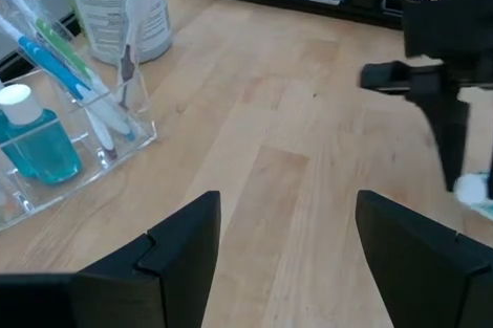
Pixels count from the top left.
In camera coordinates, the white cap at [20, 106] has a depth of 9.1 inches.
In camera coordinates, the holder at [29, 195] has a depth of 11.0 inches.
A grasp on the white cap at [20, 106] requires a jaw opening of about 0.8 inches.
